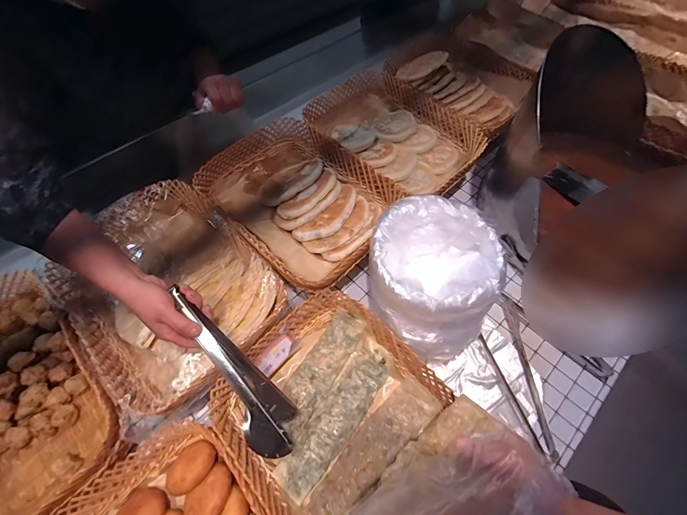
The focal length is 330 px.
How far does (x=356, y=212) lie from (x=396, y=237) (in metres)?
0.15

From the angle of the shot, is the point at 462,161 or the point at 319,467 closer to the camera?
the point at 319,467

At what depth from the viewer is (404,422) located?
55.7cm

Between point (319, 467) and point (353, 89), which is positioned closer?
point (319, 467)

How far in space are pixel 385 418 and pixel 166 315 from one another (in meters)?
0.39

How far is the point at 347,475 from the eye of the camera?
0.52 meters

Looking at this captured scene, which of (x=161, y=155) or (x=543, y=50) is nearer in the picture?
(x=161, y=155)

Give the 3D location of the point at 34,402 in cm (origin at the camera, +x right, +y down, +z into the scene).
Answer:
(-47.1, 22.2, 50.5)

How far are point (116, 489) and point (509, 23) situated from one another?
1629mm

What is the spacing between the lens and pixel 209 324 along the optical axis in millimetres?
476

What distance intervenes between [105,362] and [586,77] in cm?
121.6

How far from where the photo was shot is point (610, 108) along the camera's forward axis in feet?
2.96

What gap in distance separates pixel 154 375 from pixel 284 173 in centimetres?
50.7

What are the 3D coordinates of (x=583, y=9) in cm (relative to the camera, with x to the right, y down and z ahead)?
(87.3, -90.0, 120.2)

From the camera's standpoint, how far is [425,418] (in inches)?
22.13

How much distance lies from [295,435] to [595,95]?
1.09 meters

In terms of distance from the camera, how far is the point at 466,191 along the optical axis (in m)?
0.88

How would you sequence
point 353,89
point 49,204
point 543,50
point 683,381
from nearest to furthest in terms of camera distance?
point 49,204 < point 353,89 < point 543,50 < point 683,381

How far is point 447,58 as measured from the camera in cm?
103.5

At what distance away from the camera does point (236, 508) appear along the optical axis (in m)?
0.47

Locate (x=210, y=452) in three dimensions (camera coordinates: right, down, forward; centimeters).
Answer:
(-20.2, 29.7, 50.3)

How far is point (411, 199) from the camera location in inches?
23.64

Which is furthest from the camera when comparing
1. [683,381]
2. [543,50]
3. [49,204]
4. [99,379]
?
[683,381]
